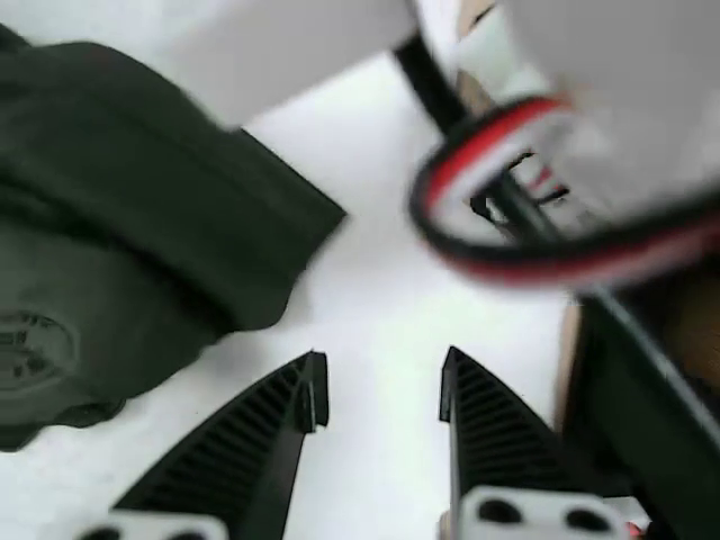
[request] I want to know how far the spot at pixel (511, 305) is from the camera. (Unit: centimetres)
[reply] Around 21 centimetres.
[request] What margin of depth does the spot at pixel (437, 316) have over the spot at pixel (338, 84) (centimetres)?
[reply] Around 5 centimetres.
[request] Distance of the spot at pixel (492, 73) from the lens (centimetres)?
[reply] Around 17 centimetres.
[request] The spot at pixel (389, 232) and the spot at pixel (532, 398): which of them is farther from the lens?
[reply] The spot at pixel (532, 398).
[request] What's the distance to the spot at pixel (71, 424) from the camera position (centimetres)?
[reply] Around 24 centimetres.
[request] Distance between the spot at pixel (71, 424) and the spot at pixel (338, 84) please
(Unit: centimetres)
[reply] Around 20 centimetres.
